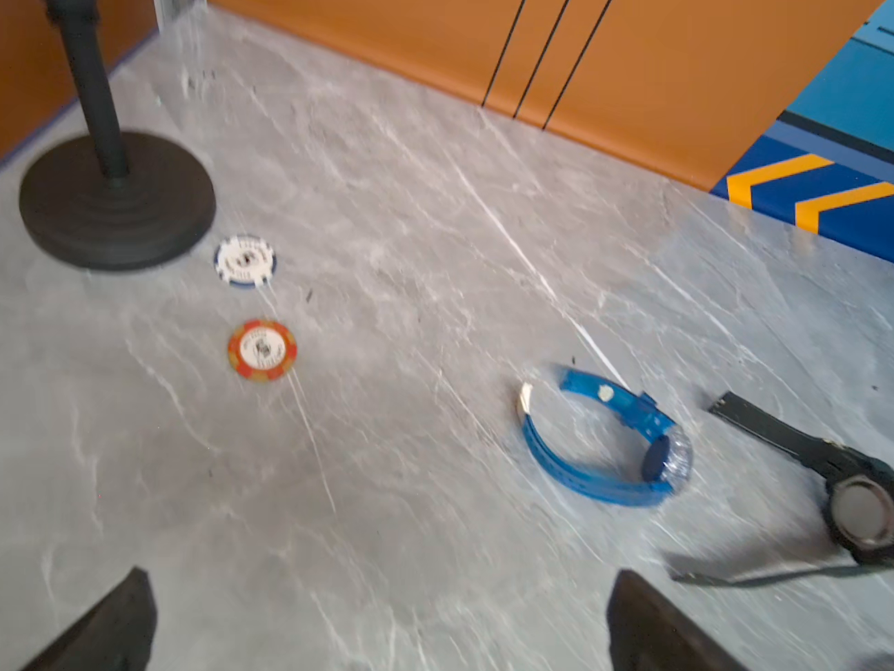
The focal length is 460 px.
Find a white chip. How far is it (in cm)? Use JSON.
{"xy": [245, 259], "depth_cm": 31.0}
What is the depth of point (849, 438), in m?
0.35
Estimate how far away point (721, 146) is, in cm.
49.2
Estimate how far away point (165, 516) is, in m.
0.22
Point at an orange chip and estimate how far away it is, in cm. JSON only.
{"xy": [263, 350], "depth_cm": 27.7}
